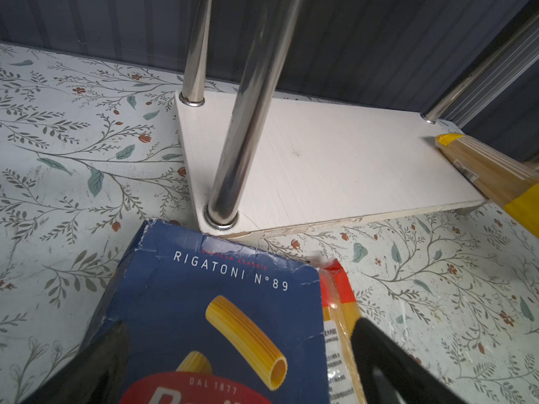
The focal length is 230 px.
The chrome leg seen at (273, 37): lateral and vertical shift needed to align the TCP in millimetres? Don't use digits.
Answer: Right fifteen millimetres / up one hundred three millimetres.
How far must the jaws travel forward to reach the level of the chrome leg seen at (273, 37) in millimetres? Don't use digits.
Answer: Fifty-two millimetres.
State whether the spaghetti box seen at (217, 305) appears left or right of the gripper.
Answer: Left.
